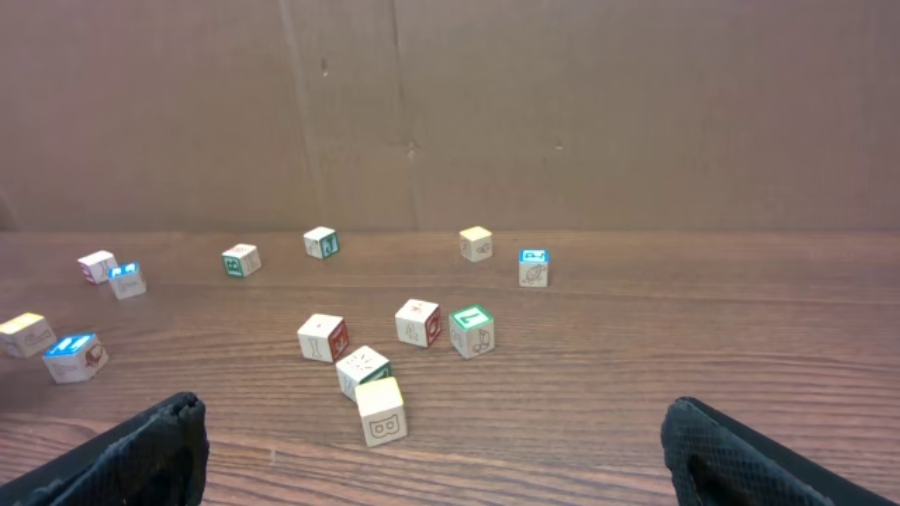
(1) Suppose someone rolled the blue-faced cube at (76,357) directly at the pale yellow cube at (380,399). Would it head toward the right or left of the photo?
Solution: Right
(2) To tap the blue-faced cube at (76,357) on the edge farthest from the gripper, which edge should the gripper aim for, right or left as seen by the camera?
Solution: Left
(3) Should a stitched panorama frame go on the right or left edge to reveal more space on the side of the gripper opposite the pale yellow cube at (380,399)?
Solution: Right
